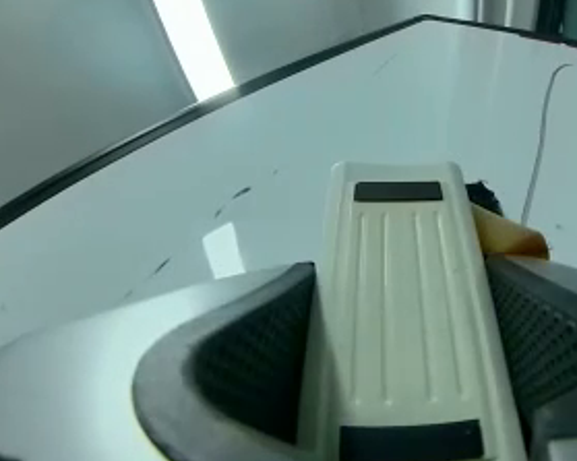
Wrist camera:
Based on this photo, what's the distance between pixel (158, 108) and the eraser at (396, 306)? Give it in metres. -> 2.10 m
If I'm looking through this camera, how far away is the eraser at (396, 306)? Give it in metres. -> 0.08 m
Please estimate how far pixel (567, 182) lies from pixel (249, 19). Give it in metres. -> 2.19 m
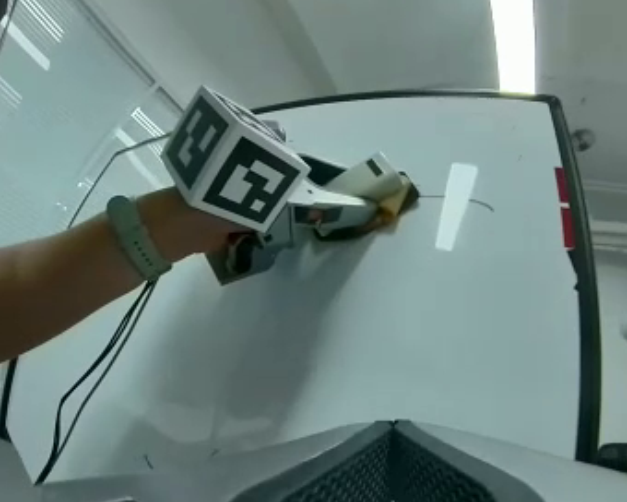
Based on this photo, what's the distance between pixel (465, 419) and the whiteboard at (425, 307)? Give it in metres. -> 0.11 m
If I'm looking through this camera, how far away is the whiteboard at (425, 307)? Give it in metres. -> 0.24 m
Please estimate how far pixel (425, 229) lies from pixel (255, 246). Give it in metres. -> 0.17 m
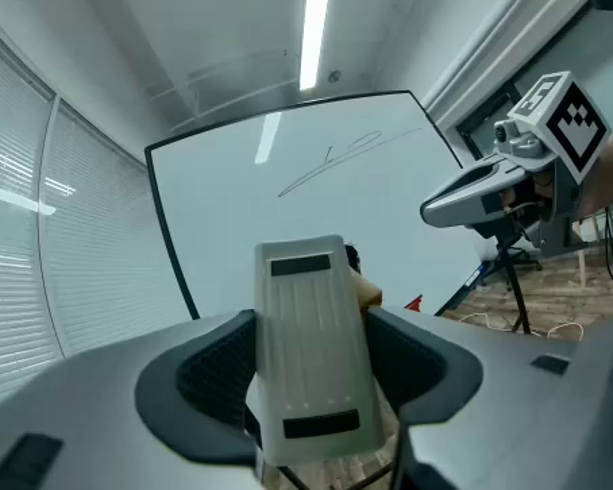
Based on this photo, what's the distance between the eraser at (307, 344) and pixel (223, 212)? Give it in metres. -> 0.60 m
If I'm looking through this camera, how far away is the eraser at (307, 344)? Give it in metres. -> 0.09 m
Please estimate how far pixel (193, 69) lies from pixel (361, 115). Give it in metres. -> 1.98 m
